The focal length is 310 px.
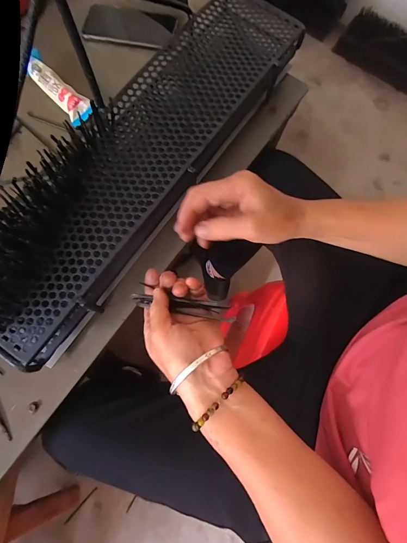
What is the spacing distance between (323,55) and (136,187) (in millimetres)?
1327

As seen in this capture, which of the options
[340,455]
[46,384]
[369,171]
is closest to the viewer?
[340,455]

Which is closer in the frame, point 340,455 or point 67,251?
point 340,455

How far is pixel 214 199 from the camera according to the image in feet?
0.948

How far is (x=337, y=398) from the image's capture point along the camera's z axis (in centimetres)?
31.9

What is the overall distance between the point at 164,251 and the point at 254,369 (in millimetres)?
219

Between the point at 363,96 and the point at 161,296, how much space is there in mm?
1419

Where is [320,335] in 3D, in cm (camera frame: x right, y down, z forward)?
(16.8, 9.2, 43.6)

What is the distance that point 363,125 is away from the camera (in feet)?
3.989

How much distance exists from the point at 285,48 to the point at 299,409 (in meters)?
0.526

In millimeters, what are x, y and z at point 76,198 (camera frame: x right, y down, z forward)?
(-152, -88, 368)

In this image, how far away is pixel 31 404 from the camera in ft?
1.280

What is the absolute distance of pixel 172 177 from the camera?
0.387 metres

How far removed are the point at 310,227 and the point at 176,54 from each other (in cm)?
32.8

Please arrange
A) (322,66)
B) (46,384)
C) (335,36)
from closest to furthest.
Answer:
1. (46,384)
2. (322,66)
3. (335,36)

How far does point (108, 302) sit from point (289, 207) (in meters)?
0.268

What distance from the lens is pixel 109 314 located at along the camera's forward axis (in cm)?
41.7

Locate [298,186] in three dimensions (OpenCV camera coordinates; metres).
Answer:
(0.202, -0.181, 0.649)

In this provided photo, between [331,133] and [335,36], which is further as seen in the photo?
[335,36]

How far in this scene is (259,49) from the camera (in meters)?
0.447

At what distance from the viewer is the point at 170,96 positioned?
0.423 metres

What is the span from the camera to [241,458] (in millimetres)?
257

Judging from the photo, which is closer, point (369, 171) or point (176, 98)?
point (176, 98)
